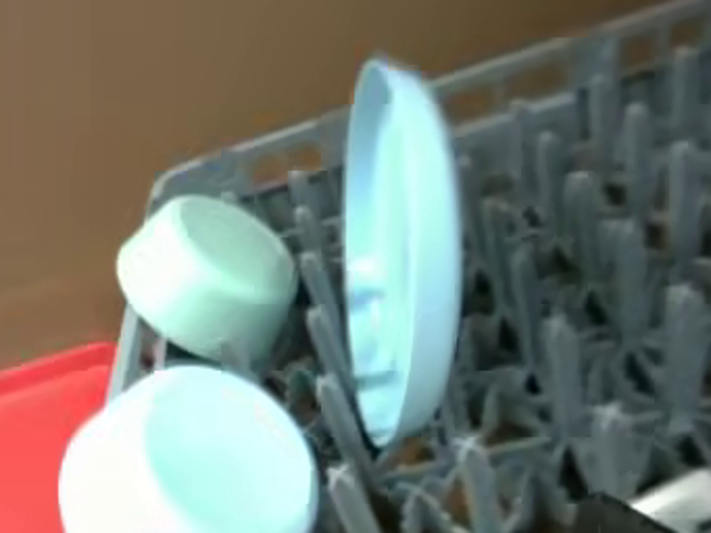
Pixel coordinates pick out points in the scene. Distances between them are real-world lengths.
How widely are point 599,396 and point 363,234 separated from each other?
0.158 m

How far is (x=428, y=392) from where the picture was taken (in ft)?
0.914

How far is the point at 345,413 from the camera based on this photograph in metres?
0.336

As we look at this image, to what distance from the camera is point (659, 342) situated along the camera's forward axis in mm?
393

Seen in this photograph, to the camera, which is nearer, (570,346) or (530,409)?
(570,346)

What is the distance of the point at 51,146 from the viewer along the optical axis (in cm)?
58.1

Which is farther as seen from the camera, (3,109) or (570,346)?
(3,109)

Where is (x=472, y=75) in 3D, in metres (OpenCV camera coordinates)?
(0.083, -0.141, 0.520)

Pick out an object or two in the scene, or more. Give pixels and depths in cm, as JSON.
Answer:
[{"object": "rack", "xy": [672, 300], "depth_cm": 31.8}]

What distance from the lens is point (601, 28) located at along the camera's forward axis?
20.36 inches

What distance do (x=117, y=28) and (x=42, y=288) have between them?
10.60 inches

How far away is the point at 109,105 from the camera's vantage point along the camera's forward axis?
56.9 centimetres

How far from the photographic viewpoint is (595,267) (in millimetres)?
447

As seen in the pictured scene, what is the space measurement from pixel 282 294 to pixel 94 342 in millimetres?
222

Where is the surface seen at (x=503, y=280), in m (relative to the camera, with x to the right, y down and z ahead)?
(0.091, 0.009, 0.449)

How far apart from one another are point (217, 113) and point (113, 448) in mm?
389

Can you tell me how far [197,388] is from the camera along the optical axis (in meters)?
0.303

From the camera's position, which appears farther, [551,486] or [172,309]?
[172,309]
